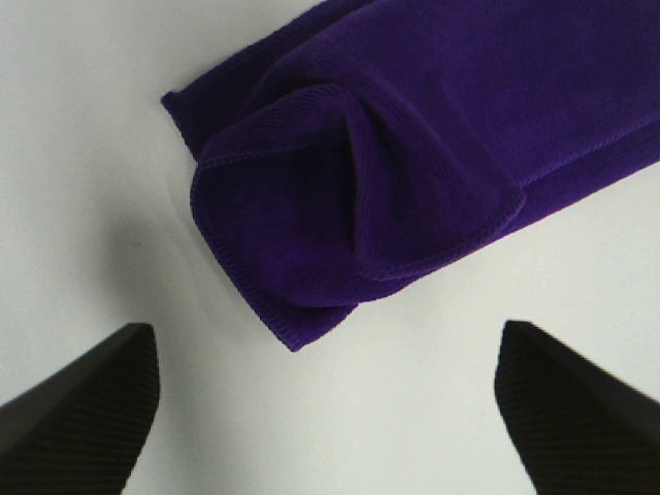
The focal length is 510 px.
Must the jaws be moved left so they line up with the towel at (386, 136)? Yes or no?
no

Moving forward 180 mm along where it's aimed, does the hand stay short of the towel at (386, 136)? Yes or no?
no

